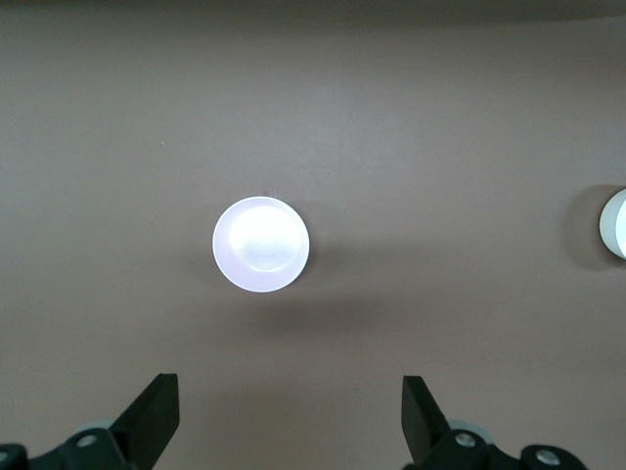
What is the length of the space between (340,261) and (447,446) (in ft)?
1.362

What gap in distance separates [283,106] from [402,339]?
1.160 feet

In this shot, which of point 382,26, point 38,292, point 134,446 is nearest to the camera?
point 134,446

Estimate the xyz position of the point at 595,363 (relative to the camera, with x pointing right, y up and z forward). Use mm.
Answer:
(396, -176, 533)

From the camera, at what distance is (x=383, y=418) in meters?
0.538

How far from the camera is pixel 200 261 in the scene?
51.4cm

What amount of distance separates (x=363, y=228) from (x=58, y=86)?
1.439 feet

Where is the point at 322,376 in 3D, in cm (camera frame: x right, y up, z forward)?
(0.9, -19.2, 53.1)

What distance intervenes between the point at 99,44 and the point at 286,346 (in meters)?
0.465

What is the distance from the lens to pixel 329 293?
520 millimetres

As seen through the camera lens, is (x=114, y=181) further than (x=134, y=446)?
Yes

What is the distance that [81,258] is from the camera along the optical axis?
51.1 centimetres

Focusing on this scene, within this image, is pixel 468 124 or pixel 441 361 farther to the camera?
pixel 441 361

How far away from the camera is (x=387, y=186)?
50.5 centimetres

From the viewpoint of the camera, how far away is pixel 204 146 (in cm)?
49.8

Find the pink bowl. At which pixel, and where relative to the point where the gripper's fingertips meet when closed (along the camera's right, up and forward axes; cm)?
(261, 245), offset (-6.3, 5.4, 34.6)

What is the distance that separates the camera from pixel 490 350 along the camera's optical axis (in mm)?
529

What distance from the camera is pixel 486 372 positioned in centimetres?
53.2
